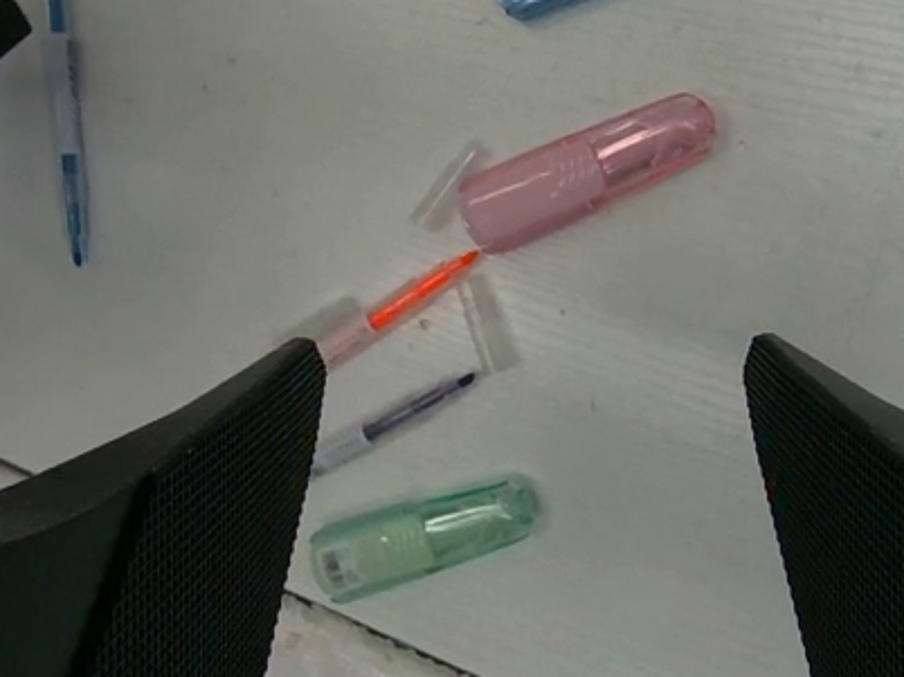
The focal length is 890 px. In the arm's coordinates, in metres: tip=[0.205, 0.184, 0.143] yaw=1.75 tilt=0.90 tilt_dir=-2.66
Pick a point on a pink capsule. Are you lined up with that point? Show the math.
Pink capsule: pixel (590, 174)
Going straight down, the gripper lands at: (687, 273)
Gap right in the picture ≈ -0.027 m
Gap up in the picture ≈ 0.030 m
Picture right, in the arm's axes = (cos(yaw), sin(yaw)) = (cos(1.75), sin(1.75)) = (-0.178, 0.984)
Picture up, in the arm's axes = (-sin(yaw), cos(yaw)) = (-0.984, -0.178)
Move = gap right × picture right + gap up × picture up = -0.027 × (-0.178, 0.984) + 0.030 × (-0.984, -0.178) = (-0.025, -0.032) m
New position = tip + move = (0.205, 0.184) + (-0.025, -0.032) = (0.180, 0.152) m
Length of the move = √((-0.025)² + (-0.032)²) = 0.041 m
Lined up (within 0.02 m)? 0.041 ≥ 0.02, so no
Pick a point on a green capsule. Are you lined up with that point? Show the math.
Green capsule: pixel (428, 531)
Going straight down, the gripper lands at: (687, 273)
Gap right in the picture ≈ -0.084 m
Gap up in the picture ≈ -0.089 m
Picture right, in the arm's axes = (cos(yaw), sin(yaw)) = (cos(1.75), sin(1.75)) = (-0.178, 0.984)
Picture up, in the arm's axes = (-sin(yaw), cos(yaw)) = (-0.984, -0.178)
Move = gap right × picture right + gap up × picture up = -0.084 × (-0.178, 0.984) + (-0.089) × (-0.984, -0.178) = (0.103, -0.067) m
New position = tip + move = (0.205, 0.184) + (0.103, -0.067) = (0.308, 0.117) m
Length of the move = √(0.103² + (-0.067)²) = 0.123 m
Lined up (within 0.02 m)? 0.123 ≥ 0.02, so no
